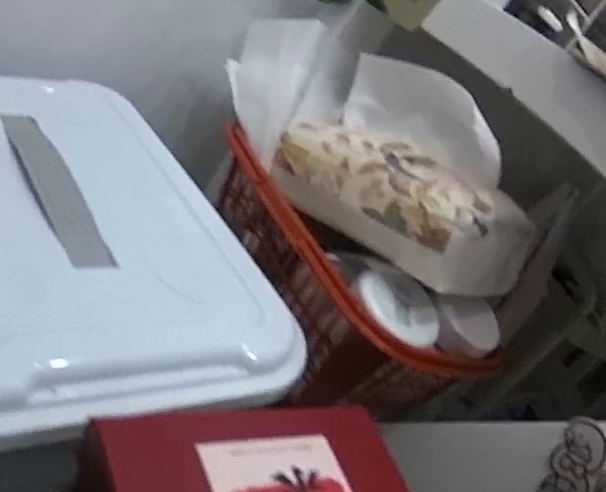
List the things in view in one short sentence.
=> There is a lidded storage box, a plastic basket, a patterned package, some round white items and a red box.
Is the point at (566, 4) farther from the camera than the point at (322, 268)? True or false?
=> true
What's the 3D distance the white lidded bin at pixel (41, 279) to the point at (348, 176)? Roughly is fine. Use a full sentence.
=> The point at (348, 176) lies at a distance from the white lidded bin at pixel (41, 279) of about 154 millimeters.
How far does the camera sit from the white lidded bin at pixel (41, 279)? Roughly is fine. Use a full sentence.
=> Looking through the camera, the white lidded bin at pixel (41, 279) is about 206 millimeters away.
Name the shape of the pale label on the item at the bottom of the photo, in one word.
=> Rectangular
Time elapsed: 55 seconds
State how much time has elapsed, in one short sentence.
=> 55 seconds have elapsed.
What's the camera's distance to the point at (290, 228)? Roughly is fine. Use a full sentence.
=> The depth of the point at (290, 228) is 296 millimeters.
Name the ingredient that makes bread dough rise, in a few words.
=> Yeast, usually.
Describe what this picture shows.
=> A pale lidded storage box sits beside an orange-red plastic basket holding a patterned package and other items, with a dark red box in front.
